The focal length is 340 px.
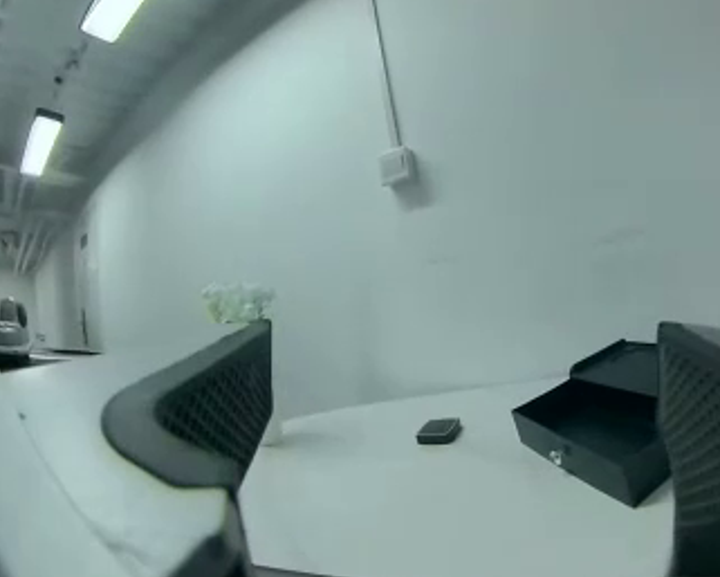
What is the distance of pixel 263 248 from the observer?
127.4 cm

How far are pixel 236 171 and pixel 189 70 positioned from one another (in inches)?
38.69

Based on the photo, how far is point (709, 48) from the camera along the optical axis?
33.5cm

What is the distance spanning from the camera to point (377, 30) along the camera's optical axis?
0.861 metres

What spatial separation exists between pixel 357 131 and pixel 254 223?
1.865 feet

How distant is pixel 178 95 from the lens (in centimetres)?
180.0

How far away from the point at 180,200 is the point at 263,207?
0.761 m

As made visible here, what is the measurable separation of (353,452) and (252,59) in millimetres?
1502

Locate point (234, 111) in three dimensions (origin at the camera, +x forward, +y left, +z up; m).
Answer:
(1.378, 0.594, 0.736)

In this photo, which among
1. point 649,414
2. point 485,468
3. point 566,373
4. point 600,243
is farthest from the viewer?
point 566,373

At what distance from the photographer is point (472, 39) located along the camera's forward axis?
0.678 m

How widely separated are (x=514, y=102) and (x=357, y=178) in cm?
49.9

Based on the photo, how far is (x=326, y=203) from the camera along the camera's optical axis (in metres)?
1.052

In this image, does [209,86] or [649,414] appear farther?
[209,86]

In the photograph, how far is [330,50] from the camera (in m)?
0.992

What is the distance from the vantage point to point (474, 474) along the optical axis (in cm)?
47.6

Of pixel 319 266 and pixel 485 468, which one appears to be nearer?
pixel 485 468

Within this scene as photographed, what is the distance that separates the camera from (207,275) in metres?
1.562

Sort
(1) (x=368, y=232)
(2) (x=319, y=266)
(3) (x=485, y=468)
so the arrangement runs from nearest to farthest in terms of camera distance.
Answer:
1. (3) (x=485, y=468)
2. (1) (x=368, y=232)
3. (2) (x=319, y=266)

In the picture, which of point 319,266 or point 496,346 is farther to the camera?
point 319,266

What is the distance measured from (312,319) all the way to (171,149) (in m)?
1.438

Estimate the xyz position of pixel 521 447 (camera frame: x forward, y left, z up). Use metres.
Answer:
(0.498, -0.231, -0.261)

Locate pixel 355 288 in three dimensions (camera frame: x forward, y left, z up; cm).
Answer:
(101.3, 1.3, -0.1)
